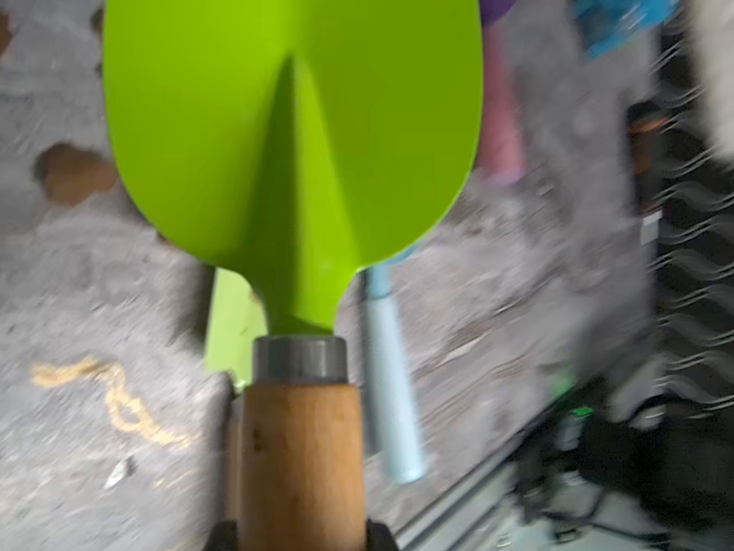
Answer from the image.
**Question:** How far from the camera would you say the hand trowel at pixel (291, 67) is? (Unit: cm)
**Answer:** around 8.9 centimetres

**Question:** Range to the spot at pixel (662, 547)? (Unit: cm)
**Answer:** around 40.2 centimetres

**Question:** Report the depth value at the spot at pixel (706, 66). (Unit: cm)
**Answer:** around 12.0 centimetres

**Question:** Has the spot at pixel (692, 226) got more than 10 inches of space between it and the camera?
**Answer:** yes

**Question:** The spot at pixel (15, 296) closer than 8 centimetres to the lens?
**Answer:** no

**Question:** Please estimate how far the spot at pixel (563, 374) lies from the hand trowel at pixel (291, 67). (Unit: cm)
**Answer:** around 47.6 centimetres

